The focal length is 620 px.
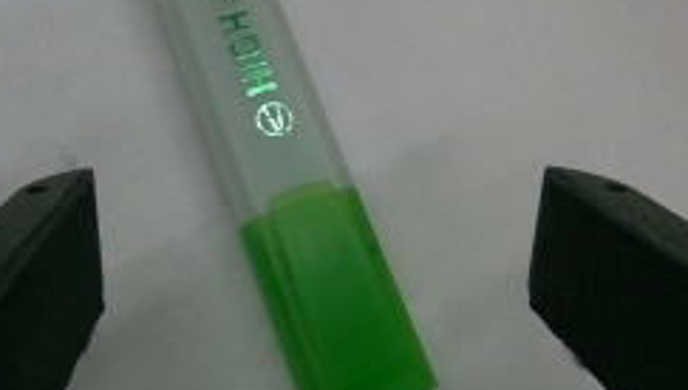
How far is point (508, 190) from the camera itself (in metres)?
0.139

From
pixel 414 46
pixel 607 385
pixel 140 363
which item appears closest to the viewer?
pixel 607 385

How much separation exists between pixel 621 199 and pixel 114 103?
96 millimetres

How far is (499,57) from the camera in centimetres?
14.9

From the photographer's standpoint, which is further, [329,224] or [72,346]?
[329,224]

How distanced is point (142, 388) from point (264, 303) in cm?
2.7

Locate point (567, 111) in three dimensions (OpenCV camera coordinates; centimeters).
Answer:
(5.1, -2.0, 14.8)

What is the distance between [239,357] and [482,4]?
0.332 ft

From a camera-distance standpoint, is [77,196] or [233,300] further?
[233,300]

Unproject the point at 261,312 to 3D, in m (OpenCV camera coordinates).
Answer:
(-0.016, 0.023, 0.120)

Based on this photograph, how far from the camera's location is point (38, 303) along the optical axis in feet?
0.228

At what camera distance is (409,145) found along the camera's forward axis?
0.137 meters

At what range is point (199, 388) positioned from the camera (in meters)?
0.113

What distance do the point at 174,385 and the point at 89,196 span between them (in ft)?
0.148

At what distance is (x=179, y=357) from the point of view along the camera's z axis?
114 millimetres

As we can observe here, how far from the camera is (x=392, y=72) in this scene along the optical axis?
0.466ft

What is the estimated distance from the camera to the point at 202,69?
122mm

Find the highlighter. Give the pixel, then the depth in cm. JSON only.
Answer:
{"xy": [278, 148], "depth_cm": 11.9}
